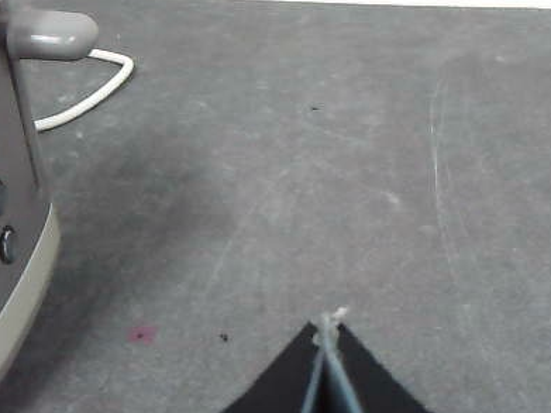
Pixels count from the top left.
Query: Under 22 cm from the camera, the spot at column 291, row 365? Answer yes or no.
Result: yes
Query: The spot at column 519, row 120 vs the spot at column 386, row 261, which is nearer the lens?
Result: spot at column 386, row 261
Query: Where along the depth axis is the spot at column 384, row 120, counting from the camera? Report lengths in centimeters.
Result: 47.9
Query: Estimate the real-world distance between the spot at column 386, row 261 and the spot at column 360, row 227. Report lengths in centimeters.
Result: 3.3
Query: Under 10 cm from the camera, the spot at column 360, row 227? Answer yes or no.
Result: no
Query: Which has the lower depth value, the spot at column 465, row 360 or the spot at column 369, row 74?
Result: spot at column 465, row 360
